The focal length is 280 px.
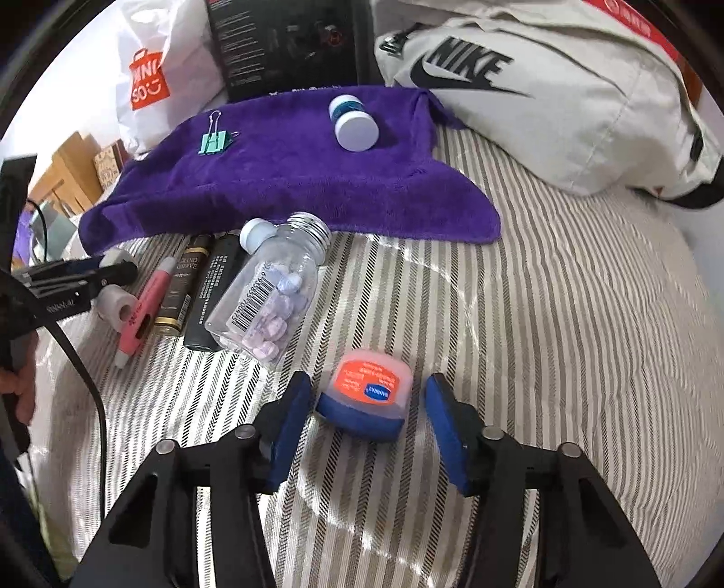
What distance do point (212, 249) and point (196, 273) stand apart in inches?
0.94

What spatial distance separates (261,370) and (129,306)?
0.115 metres

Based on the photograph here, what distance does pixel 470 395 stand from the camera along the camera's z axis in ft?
0.386

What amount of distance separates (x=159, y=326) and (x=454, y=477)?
0.172m

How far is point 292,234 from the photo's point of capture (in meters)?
0.134

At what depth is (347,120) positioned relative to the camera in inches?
7.31

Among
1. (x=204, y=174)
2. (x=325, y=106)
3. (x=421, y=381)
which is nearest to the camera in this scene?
(x=421, y=381)

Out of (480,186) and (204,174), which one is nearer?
(480,186)

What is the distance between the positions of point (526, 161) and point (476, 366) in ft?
0.647

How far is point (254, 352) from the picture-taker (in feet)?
0.372

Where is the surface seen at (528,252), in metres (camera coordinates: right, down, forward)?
(0.104, -0.036, 0.156)

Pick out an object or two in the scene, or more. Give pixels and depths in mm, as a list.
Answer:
- small orange-lidded blue balm jar (367, 398): 102 mm

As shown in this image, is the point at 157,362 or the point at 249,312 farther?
the point at 157,362

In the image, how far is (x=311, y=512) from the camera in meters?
0.094

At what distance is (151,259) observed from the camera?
0.177 meters

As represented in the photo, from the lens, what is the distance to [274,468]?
65 millimetres

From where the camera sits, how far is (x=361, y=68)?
27.0cm

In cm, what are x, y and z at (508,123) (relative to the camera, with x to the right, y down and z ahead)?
(12.2, -16.1, 18.1)
